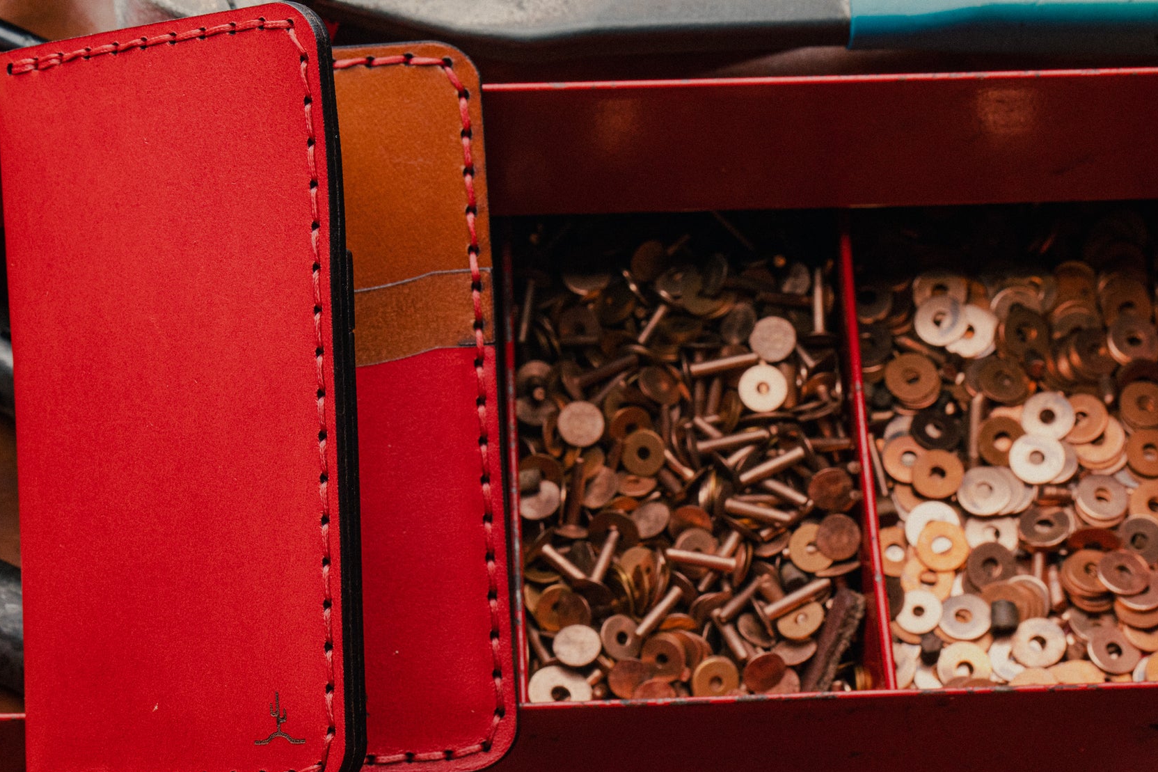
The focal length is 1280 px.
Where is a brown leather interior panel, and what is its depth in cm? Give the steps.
Pixel: (409, 202)
Edges: (398, 46), (415, 352)
Apparent size = sqrt((415 - 398)^2 + (352 - 46)^2) = 306 px
Actual size: about 6.8 cm
Depth = focal length * actual size / apparent size = 1280 * 6.8 / 306 = 28.4 cm
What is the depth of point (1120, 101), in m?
0.32
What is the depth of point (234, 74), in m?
0.26
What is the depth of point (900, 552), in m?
0.38
